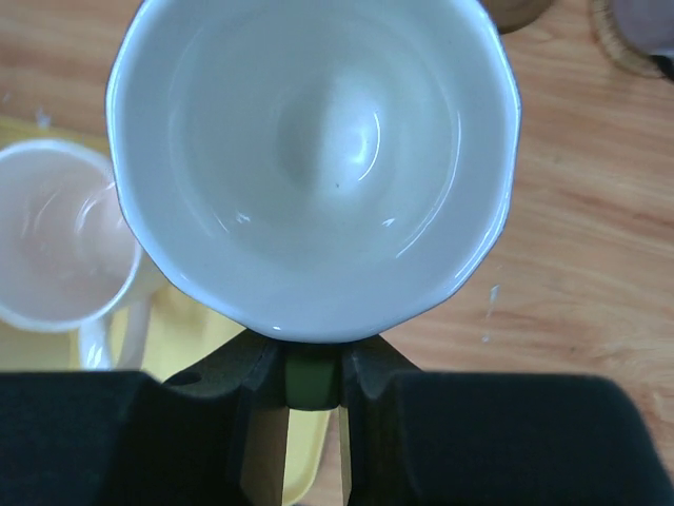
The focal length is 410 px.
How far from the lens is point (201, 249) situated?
9.1 cm

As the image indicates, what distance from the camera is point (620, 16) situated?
0.265 meters

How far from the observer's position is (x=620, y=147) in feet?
0.941

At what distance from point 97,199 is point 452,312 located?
0.253 metres

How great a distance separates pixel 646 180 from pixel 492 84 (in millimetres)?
279

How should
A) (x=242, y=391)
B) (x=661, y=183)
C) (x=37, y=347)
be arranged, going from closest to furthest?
(x=242, y=391)
(x=37, y=347)
(x=661, y=183)

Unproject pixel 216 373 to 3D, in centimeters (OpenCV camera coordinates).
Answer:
(-2.2, 2.3, 7.7)

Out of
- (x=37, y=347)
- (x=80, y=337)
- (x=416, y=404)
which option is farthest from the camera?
(x=37, y=347)

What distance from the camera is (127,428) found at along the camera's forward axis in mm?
32

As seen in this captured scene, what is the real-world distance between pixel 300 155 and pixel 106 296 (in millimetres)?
192

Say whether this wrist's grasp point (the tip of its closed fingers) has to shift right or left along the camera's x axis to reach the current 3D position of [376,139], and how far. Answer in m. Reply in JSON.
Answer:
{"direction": "right", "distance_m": 0.017}

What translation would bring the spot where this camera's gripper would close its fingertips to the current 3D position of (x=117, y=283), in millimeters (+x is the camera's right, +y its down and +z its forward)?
(-139, 2, 124)

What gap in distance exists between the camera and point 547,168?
11.25 inches

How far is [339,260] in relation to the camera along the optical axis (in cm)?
9.8

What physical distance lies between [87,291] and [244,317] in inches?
7.81

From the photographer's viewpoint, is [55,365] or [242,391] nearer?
[242,391]

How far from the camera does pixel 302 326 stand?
90mm

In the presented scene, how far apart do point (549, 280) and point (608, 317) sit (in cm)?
5.2

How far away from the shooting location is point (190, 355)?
281 mm

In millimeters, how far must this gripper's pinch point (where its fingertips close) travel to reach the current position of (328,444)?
183

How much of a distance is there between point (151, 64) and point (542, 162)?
0.905ft

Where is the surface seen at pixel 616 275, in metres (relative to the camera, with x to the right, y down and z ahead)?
(0.203, 0.018, 0.291)

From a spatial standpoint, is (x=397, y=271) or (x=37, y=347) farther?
(x=37, y=347)

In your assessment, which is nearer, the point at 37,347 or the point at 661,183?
the point at 37,347

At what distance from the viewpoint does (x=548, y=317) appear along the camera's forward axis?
0.290m

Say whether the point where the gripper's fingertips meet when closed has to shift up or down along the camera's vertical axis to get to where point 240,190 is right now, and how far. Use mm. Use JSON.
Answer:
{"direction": "up", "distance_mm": 34}

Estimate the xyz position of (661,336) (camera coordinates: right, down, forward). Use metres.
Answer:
(0.238, 0.063, 0.294)
